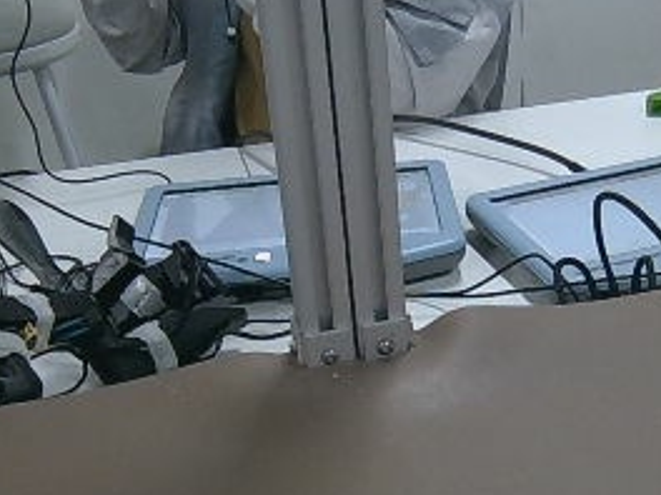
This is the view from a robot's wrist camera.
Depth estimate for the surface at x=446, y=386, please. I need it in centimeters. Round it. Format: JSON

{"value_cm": 64}

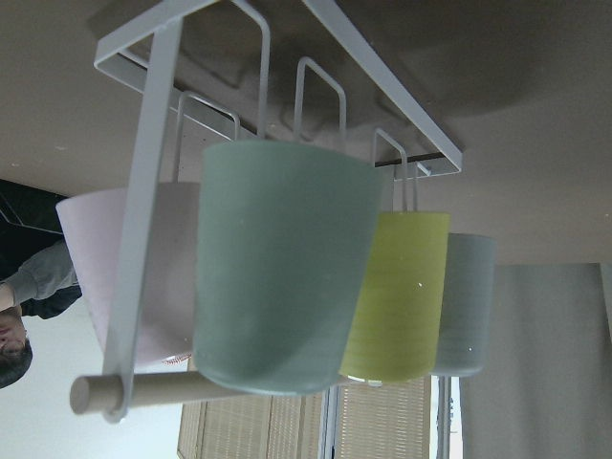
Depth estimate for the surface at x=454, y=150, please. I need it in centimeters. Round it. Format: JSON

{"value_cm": 32}

